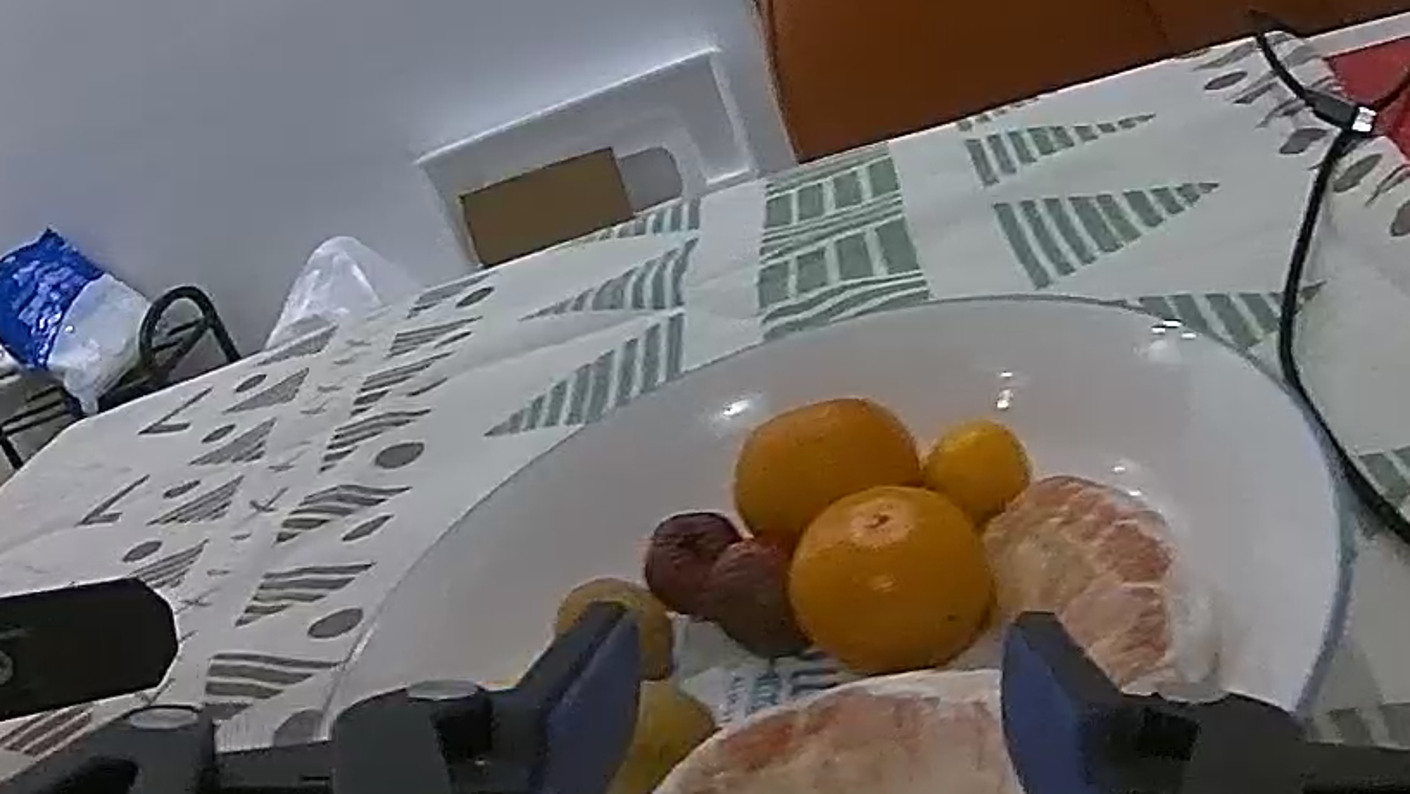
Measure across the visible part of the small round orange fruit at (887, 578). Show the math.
Actual size ≈ 3.9 cm
Edge pixels: (791, 592), (986, 565)
Apparent size = √((986 − 791)² + (592 − 565)²) = 197 px
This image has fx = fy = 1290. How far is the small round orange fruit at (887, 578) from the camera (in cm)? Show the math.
Distance = focal length × actual size ÷ apparent size = 1290 × 3.9 ÷ 197 = 25.5 cm
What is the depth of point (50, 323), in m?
1.780
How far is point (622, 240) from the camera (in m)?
0.555
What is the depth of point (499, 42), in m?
1.759
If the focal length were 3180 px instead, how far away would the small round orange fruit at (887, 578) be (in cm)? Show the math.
Distance = focal length × actual size ÷ apparent size = 3180 × 3.9 ÷ 197 = 63.0 cm
